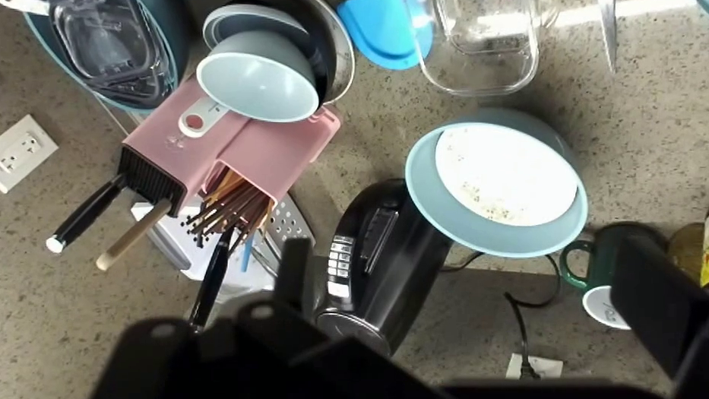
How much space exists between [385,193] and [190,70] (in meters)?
0.334

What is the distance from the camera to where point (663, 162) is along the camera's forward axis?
2.139ft

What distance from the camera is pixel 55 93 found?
913mm

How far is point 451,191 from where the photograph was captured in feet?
2.504

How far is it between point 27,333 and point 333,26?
0.679 m

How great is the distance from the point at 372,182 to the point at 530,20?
37.4cm

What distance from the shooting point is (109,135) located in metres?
0.994

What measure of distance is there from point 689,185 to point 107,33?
2.460ft

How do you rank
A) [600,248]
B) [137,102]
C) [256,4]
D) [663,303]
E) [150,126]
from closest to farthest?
[663,303]
[256,4]
[150,126]
[600,248]
[137,102]

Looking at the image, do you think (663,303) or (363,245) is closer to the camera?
(663,303)

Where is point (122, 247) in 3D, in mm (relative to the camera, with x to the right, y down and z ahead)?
(-273, 57, 662)

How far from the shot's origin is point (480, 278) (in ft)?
2.964

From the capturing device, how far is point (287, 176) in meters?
0.740

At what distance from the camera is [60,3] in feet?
2.411

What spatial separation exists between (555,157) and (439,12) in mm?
207

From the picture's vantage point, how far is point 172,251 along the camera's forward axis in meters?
1.088

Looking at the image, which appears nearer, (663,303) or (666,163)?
(663,303)

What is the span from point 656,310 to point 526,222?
2.019 ft

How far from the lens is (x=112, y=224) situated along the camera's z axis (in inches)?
39.40

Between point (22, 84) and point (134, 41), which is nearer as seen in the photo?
point (134, 41)

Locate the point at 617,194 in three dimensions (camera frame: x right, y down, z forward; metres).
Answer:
(0.337, -0.007, 0.711)

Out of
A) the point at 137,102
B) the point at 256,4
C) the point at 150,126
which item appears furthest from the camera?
the point at 137,102

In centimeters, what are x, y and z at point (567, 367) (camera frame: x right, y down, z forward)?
(28.3, 22.4, 73.6)
